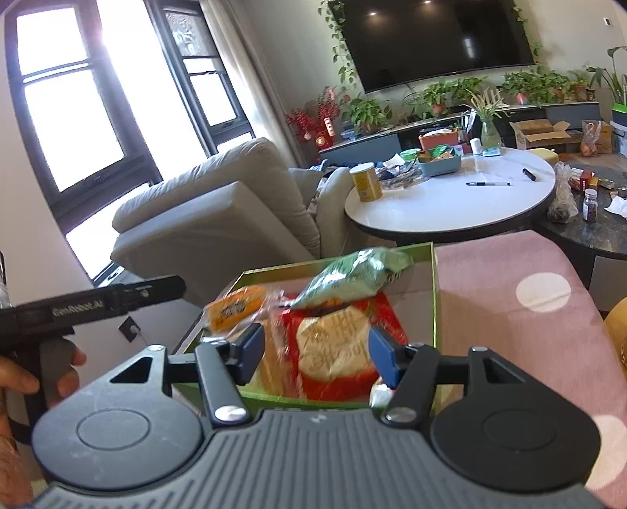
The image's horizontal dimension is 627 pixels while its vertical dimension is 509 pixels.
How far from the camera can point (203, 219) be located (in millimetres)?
571

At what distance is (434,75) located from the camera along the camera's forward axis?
1904mm

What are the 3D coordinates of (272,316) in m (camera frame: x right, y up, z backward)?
(-0.039, -0.051, -0.258)

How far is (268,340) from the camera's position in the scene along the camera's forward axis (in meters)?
0.25

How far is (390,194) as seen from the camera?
3.150 ft

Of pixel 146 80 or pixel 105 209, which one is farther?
pixel 146 80

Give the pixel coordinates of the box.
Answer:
[433, 293]

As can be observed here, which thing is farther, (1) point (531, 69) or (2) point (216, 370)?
(1) point (531, 69)

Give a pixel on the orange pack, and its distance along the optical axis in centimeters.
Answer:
(231,311), 31.2 centimeters

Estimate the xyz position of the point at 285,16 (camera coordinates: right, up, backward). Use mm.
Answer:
(-274, 2155, -1887)

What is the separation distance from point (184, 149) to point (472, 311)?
6.195 feet

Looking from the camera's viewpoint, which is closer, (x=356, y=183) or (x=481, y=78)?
(x=356, y=183)

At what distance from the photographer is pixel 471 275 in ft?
1.11

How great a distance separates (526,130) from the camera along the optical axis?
160.5 cm

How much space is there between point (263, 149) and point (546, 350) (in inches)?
24.77

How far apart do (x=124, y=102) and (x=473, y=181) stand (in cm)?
166.8

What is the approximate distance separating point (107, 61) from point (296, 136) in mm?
1694

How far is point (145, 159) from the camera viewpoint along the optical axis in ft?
4.24

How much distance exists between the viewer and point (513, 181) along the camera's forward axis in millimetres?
709

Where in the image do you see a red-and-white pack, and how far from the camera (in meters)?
(333,352), 0.250 meters
